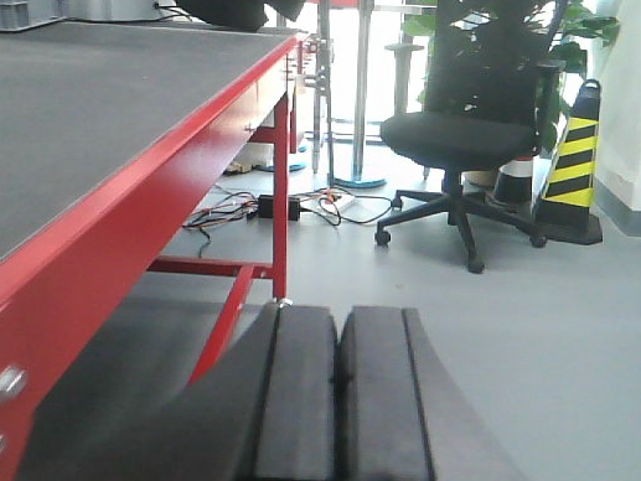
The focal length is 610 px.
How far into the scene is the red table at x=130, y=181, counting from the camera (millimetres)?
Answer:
approximately 573 millimetres
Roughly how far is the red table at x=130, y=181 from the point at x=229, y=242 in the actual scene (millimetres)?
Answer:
approximately 1751 millimetres
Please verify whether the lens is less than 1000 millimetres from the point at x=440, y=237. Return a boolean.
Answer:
false
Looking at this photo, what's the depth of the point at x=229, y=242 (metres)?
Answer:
approximately 2.316 metres
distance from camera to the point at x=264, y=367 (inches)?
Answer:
approximately 3.8 inches
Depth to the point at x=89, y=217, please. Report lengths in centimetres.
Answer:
approximately 47.0 centimetres
